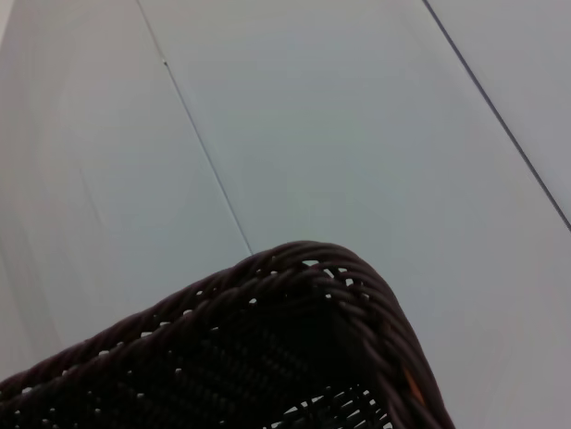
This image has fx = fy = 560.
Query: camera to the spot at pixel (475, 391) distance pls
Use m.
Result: Approximately 0.525 m.
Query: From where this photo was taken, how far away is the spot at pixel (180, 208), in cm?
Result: Approximately 79.9 cm.
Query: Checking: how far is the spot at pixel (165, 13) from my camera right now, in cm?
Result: Approximately 82.6 cm.
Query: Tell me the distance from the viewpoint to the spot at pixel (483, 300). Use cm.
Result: Approximately 52.0 cm.
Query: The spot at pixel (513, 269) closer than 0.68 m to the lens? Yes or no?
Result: Yes.
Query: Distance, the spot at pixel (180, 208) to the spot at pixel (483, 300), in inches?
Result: Approximately 17.4 in.
